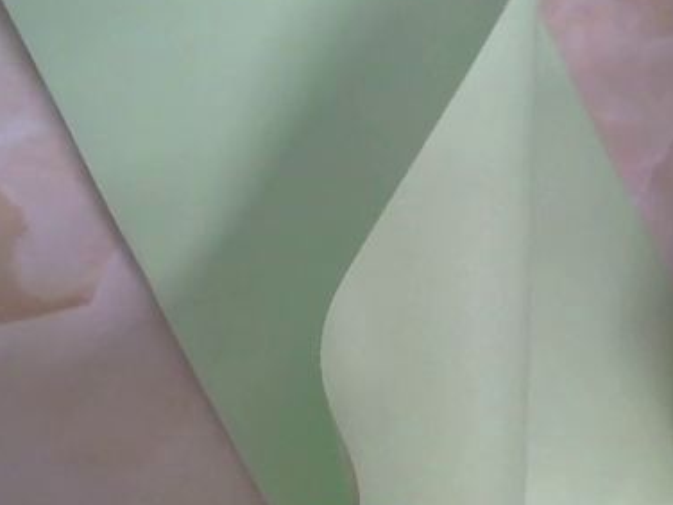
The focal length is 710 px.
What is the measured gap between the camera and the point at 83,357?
0.116 metres

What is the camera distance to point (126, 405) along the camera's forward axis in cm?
11.7

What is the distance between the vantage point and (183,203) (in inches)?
4.90

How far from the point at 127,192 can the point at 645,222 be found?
0.352 ft

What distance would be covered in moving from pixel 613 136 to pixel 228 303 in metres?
0.091

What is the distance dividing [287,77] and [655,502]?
0.376ft

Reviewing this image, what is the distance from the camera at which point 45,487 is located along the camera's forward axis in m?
0.112

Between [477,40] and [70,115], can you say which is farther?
[477,40]

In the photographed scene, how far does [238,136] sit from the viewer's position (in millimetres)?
129

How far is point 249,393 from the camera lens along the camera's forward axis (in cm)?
12.3

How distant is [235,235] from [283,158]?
17 millimetres

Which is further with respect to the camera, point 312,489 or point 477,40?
point 477,40

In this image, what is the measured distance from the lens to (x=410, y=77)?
0.462 ft

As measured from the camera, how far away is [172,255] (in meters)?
0.123

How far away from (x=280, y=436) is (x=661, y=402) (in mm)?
83

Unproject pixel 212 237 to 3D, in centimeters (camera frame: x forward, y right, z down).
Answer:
(12.5, -2.2, -0.3)

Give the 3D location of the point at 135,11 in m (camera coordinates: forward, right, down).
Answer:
(0.127, -0.035, -0.042)

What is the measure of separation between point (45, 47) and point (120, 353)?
0.053 meters

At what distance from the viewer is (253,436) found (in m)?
0.122

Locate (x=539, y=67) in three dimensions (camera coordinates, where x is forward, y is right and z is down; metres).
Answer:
(0.150, 0.043, -0.039)

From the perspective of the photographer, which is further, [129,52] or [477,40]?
[477,40]
